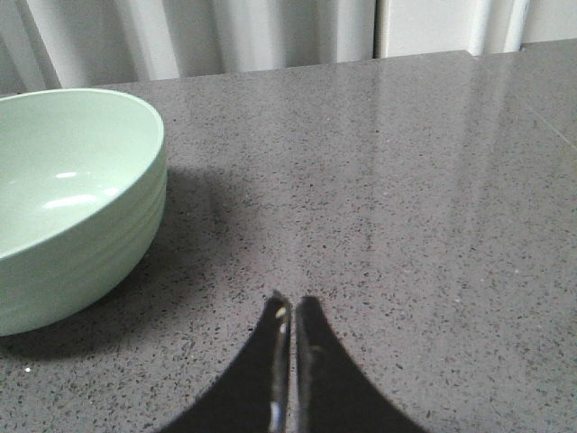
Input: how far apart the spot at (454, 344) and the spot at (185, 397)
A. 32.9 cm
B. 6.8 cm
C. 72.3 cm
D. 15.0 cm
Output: D
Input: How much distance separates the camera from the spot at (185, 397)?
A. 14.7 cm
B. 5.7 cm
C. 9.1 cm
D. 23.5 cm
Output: D
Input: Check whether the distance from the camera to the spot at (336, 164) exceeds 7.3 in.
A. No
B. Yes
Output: B
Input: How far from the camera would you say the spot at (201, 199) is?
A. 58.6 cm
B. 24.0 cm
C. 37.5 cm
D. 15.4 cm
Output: C
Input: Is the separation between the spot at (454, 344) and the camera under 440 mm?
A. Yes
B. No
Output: A
